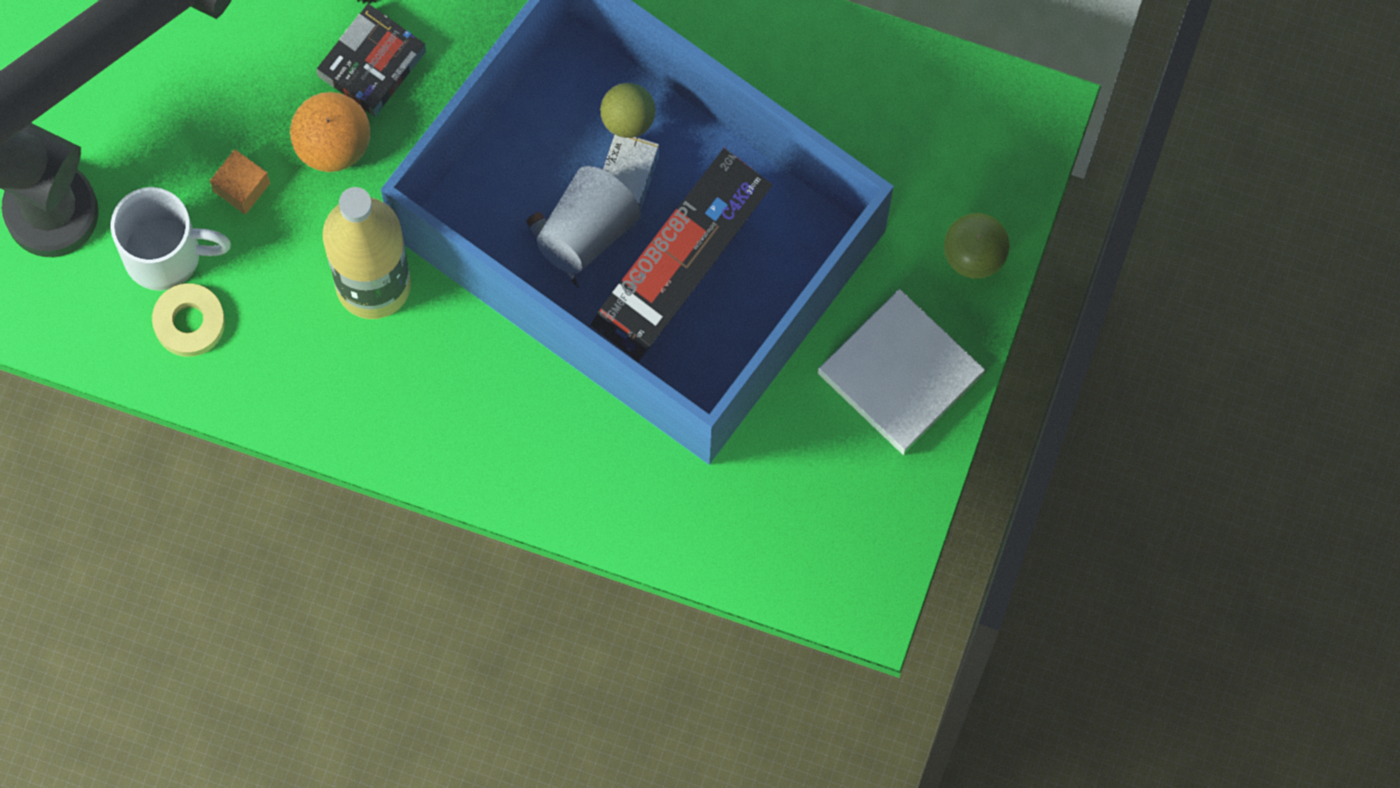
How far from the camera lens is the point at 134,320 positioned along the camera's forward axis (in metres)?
4.80

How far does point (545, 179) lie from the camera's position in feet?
15.88

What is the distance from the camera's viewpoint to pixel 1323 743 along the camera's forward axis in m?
5.47

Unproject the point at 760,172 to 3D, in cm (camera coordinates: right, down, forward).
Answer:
(6.1, -22.4, 484.3)

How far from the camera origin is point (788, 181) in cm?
484.1

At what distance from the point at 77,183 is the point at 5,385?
0.80 m

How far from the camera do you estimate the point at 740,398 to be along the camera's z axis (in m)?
4.67

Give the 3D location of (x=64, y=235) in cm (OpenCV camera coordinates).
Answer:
(-63.6, -15.9, 478.8)

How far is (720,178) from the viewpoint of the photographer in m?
4.67

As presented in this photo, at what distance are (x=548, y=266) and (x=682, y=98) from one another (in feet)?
0.73

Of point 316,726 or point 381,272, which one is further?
point 316,726

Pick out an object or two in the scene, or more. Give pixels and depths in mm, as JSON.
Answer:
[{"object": "cube", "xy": [239, 181], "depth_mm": 4796}]

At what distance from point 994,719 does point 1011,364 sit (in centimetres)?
41.9

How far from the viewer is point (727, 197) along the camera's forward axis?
4.66 metres

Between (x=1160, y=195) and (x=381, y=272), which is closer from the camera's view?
(x=381, y=272)

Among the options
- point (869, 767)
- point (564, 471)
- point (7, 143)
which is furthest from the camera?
point (869, 767)

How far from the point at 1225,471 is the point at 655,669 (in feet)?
2.30

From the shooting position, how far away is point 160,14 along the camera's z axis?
4490 mm
